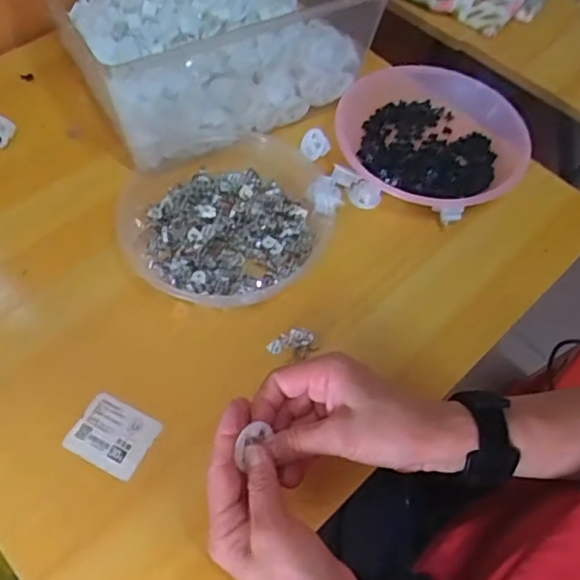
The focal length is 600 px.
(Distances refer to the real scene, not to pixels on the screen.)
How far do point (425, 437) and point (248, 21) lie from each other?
1.717 feet

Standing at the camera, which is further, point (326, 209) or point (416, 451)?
point (326, 209)

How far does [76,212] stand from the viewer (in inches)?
21.85

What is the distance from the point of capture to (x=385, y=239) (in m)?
0.60

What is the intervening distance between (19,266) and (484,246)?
0.43m

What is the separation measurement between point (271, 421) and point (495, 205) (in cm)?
31.6

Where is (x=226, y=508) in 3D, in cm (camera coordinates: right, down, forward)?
(-3.8, 13.2, 36.2)

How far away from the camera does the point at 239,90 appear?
24.96 inches

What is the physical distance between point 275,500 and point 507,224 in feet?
1.19

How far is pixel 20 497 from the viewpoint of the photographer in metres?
0.42

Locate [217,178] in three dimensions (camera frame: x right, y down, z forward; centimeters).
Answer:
(-7.1, -11.0, 59.3)

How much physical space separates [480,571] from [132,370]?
29.7cm

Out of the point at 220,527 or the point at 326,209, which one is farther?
the point at 326,209

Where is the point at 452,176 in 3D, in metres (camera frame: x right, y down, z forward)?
(0.164, -0.114, 0.605)

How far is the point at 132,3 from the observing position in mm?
671

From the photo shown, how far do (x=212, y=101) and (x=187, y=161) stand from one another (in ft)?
0.24

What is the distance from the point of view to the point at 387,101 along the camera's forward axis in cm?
66.6

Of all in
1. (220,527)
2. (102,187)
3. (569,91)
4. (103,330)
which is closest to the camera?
(220,527)

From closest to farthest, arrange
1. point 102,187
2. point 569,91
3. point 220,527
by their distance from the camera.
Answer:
point 220,527 < point 102,187 < point 569,91

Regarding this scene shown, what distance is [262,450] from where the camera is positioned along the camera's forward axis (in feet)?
1.26

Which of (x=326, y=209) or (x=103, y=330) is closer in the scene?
(x=103, y=330)

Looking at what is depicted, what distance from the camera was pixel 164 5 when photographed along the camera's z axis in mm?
687

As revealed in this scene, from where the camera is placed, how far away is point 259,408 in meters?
0.41
